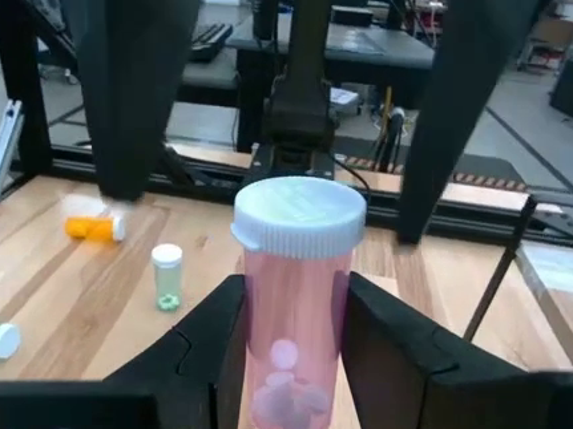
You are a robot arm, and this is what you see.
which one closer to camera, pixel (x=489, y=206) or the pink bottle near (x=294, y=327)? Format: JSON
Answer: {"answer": "pink bottle near (x=294, y=327)"}
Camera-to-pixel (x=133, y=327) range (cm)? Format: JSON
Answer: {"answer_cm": 37.3}
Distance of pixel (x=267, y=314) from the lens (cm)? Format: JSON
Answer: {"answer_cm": 8.8}
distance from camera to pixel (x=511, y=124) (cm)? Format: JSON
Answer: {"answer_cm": 413.5}
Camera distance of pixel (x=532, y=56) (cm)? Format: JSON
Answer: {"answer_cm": 581.9}
